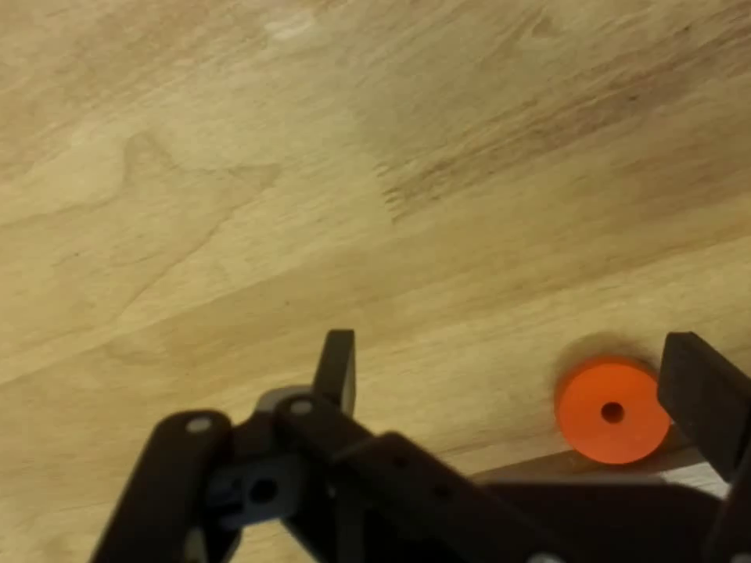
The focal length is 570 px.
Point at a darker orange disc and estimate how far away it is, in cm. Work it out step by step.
Pixel: (614, 421)
Edge pixels: (591, 360), (629, 462)
Apparent size = √((629 − 591)² + (462 − 360)²) = 109 px
True size ≈ 3.5 cm
Depth = focal length × true size / apparent size = 570 × 3.5 / 109 = 18.3 cm
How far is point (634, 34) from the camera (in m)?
0.18
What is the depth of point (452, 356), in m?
0.21
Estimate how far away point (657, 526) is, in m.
0.09
